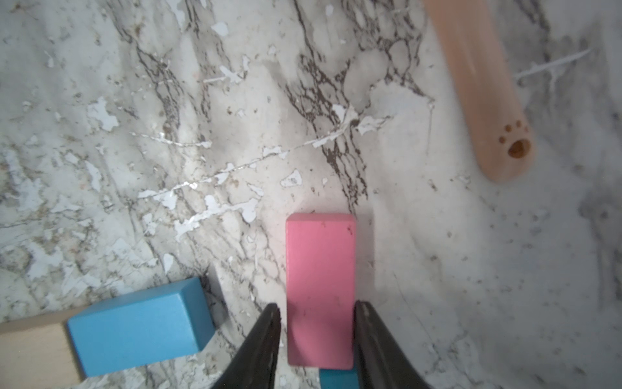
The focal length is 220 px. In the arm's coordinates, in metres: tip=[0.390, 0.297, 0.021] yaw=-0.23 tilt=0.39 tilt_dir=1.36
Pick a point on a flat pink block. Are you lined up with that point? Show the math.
Flat pink block: pixel (320, 266)
Spot straight below the gripper: (313, 317)
Gap right in the image ≈ 0.003 m
Gap up in the image ≈ 0.023 m
Image right, in the arm's axes = (cos(yaw), sin(yaw)) = (cos(-0.23), sin(-0.23)) = (0.974, -0.228)
Image up, in the arm's axes = (-sin(yaw), cos(yaw)) = (0.228, 0.974)
Move = gap right · image right + gap up · image up = 0.003 · (0.974, -0.228) + 0.023 · (0.228, 0.974) = (0.008, 0.022) m
Target = tip + move = (0.390, 0.297) + (0.008, 0.022) = (0.398, 0.319) m
Distance to move = √(0.008² + 0.022²) = 0.023 m
Lined up (within 0.02 m)? 0.023 ≥ 0.02, so no
